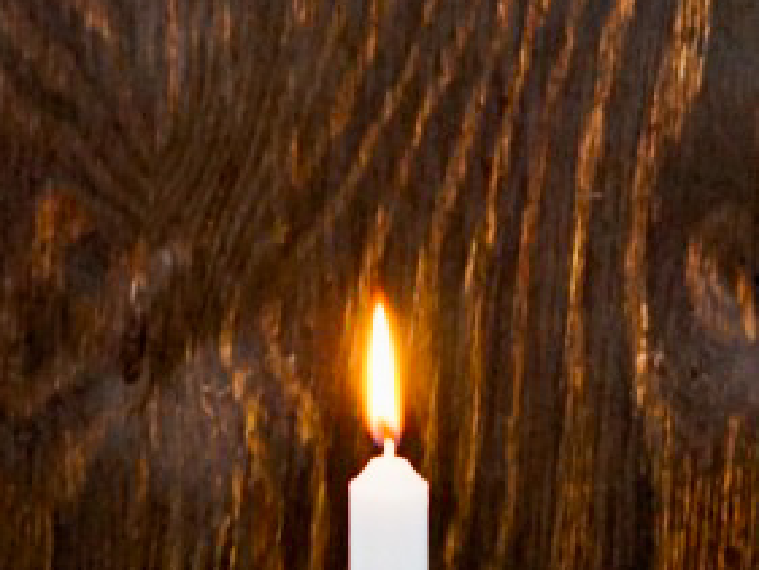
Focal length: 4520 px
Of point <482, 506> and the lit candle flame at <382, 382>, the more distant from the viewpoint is point <482, 506>.
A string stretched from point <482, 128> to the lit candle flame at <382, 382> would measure 0.21 m.
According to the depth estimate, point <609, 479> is 1.48 m from the camera.
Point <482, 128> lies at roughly 1.45 m from the camera.
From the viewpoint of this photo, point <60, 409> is 1.53 m away.
